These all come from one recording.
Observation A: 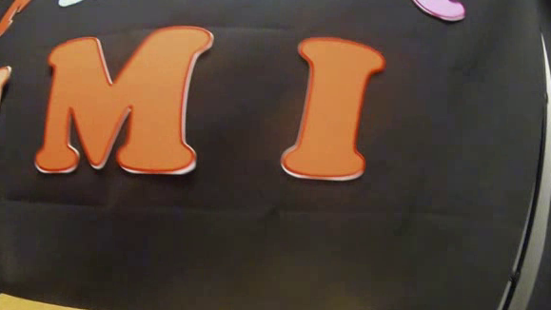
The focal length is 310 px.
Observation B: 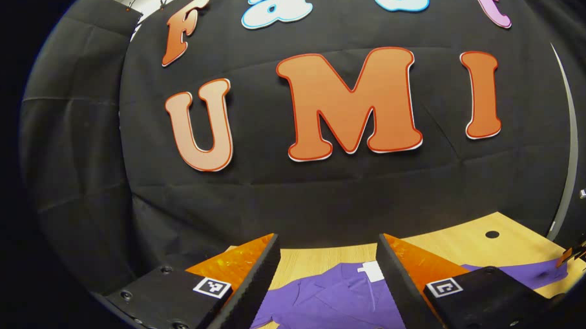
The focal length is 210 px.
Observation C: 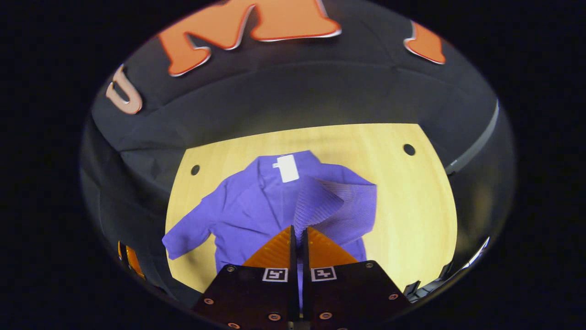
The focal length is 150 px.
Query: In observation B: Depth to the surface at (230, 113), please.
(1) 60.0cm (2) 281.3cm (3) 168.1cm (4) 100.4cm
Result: (1)
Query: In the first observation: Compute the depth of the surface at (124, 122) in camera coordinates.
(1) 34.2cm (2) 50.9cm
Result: (2)
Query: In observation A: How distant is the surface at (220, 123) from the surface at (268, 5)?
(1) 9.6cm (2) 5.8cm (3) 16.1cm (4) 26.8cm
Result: (4)
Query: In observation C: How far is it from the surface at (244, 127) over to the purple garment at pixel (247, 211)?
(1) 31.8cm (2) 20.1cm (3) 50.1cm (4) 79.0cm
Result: (1)
